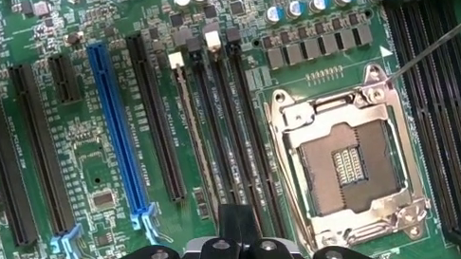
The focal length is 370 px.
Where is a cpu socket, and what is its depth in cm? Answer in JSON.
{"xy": [345, 154], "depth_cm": 21.0}
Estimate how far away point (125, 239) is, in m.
0.201
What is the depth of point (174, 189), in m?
0.194
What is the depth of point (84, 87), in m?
0.201
